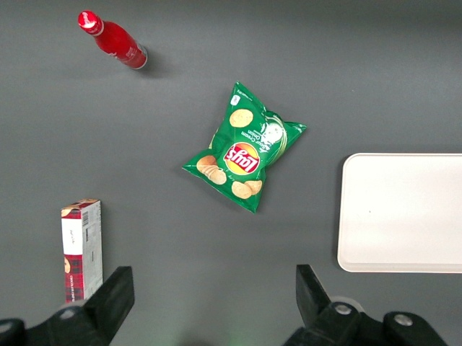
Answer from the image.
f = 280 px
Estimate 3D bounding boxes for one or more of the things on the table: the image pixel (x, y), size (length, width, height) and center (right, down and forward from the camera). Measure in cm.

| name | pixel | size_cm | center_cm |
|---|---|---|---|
| red bottle | [110, 37] | [5.2, 4.6, 16.9] | [-19.4, -22.4, 49.7] |
| green chip bag | [250, 138] | [19.8, 15.9, 7.8] | [2.7, -4.9, 55.8] |

